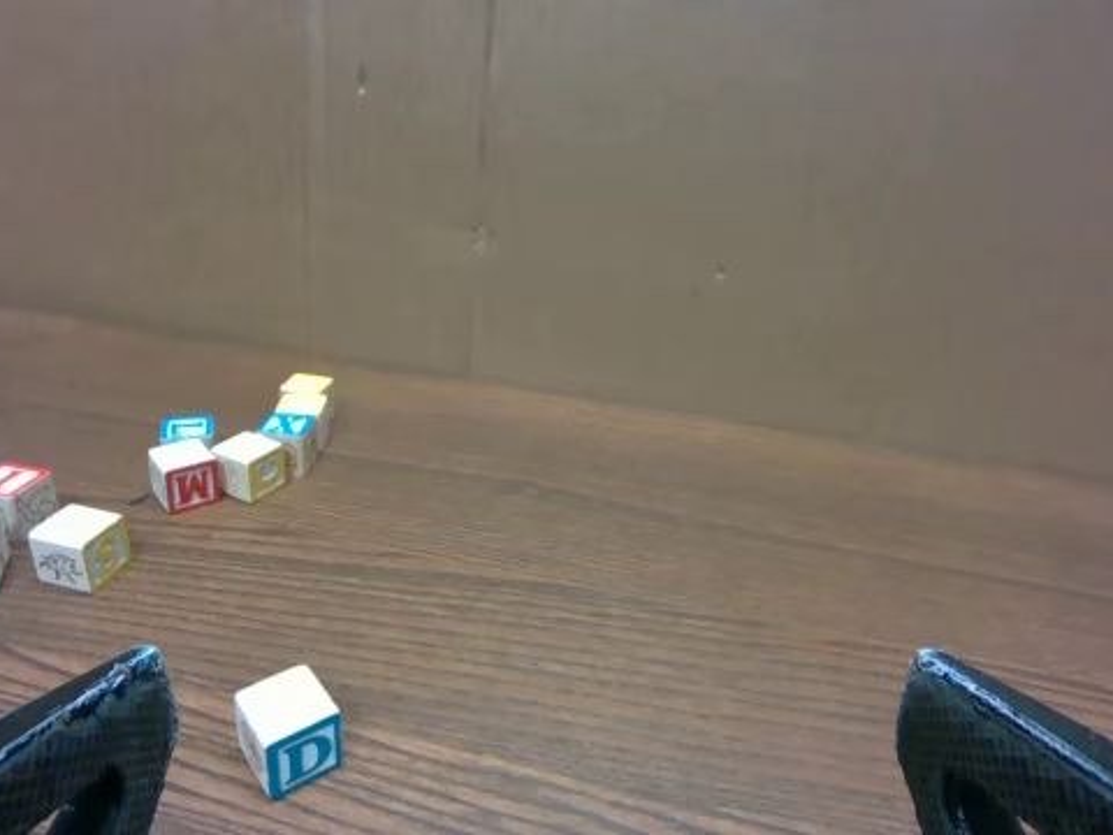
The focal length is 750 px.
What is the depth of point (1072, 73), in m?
0.48
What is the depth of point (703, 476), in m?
0.53
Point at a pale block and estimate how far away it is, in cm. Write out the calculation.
Position in the image: (82, 541)
Endpoints: (71, 588), (89, 509)
Apparent size = √((89 - 71)² + (588 - 509)²) = 81 px
Real size ≈ 3.9 cm
Depth = focal length × real size / apparent size = 750 × 3.9 / 81 = 36.1 cm
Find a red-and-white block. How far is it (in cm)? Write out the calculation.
Position in the image: (179, 462)
Endpoints: (176, 442), (192, 507)
Apparent size = √((192 - 176)² + (507 - 442)²) = 67 px
Real size ≈ 4.0 cm
Depth = focal length × real size / apparent size = 750 × 4.0 / 67 = 44.8 cm
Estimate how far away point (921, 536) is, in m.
0.48
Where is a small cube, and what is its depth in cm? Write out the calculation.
Position in the image: (288, 717)
Endpoints: (264, 681), (315, 777)
Apparent size = √((315 - 264)² + (777 - 681)²) = 109 px
Real size ≈ 4.1 cm
Depth = focal length × real size / apparent size = 750 × 4.1 / 109 = 28.2 cm
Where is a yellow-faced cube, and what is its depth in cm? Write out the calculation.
Position in the image: (251, 455)
Endpoints: (224, 479), (284, 449)
Apparent size = √((284 - 224)² + (479 - 449)²) = 67 px
Real size ≈ 3.8 cm
Depth = focal length × real size / apparent size = 750 × 3.8 / 67 = 42.5 cm
